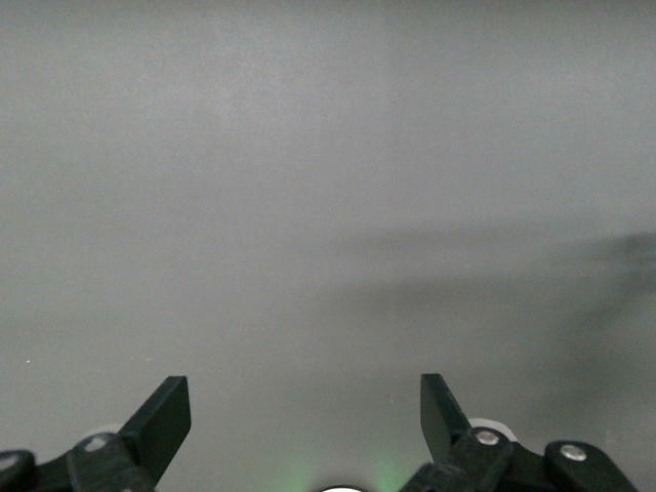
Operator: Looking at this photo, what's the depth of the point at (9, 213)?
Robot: Depth: 558 mm.
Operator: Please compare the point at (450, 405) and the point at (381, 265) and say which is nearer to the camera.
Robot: The point at (450, 405) is closest.
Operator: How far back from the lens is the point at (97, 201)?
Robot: About 554 mm from the camera.
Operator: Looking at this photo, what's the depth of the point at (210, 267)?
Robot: Roughly 578 mm from the viewpoint.
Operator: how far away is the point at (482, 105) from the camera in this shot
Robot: Looks like 521 mm.
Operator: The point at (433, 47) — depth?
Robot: 504 mm or so.
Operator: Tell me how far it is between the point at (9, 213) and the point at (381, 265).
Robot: My estimate is 534 mm.
